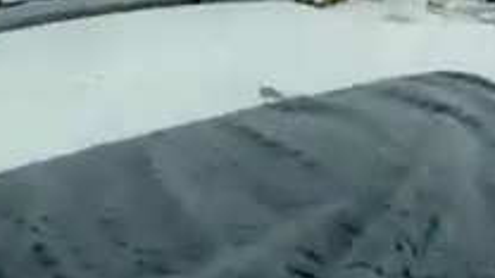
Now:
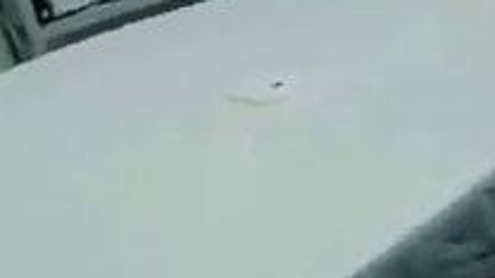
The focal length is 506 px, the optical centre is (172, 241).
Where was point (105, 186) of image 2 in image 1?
out of view
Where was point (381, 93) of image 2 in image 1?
[156, 88]
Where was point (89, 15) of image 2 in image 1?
[30, 8]
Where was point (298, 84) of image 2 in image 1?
[114, 79]
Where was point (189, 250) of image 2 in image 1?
[1, 144]
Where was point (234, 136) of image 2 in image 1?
[55, 102]
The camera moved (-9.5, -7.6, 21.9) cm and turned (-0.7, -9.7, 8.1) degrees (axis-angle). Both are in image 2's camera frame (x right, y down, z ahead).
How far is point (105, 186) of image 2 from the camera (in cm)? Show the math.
Same point in image 1: out of view, so can't triangulate
Depth ≈ 29.0 cm
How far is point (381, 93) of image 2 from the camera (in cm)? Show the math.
Same point in image 1: (156, 88)
Lens distortion: too large to triangulate
Depth ≈ 31.4 cm
